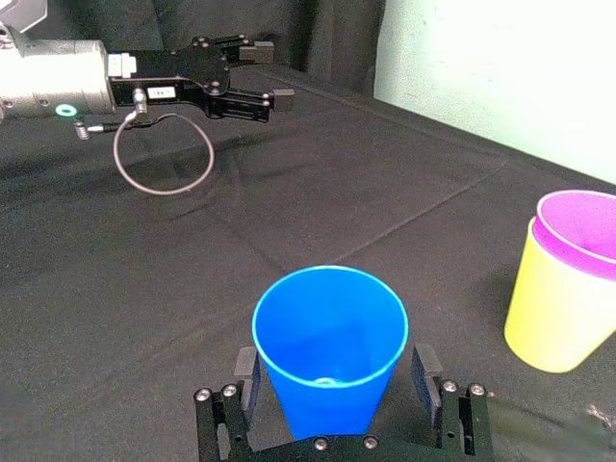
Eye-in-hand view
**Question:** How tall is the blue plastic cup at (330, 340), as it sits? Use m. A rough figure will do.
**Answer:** I'd say 0.08 metres.

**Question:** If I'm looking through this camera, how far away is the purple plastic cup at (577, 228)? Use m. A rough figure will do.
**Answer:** 0.22 metres or so.

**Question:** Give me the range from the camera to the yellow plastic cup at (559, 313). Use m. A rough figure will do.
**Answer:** 0.19 metres.

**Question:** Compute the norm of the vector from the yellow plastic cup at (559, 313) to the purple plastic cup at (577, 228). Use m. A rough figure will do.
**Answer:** About 0.06 metres apart.

